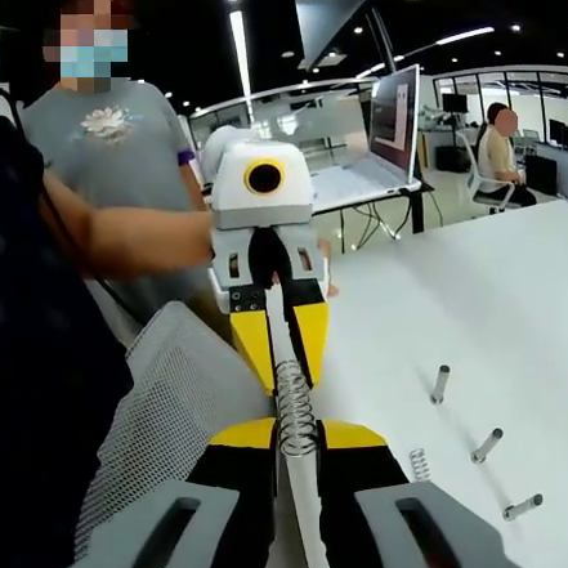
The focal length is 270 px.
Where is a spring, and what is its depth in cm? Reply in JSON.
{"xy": [296, 419], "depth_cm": 11.5}
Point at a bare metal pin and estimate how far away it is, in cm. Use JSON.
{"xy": [479, 455], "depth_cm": 18.6}
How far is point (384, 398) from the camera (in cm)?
29.9
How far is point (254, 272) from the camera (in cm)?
18.5
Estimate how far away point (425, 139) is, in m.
3.78
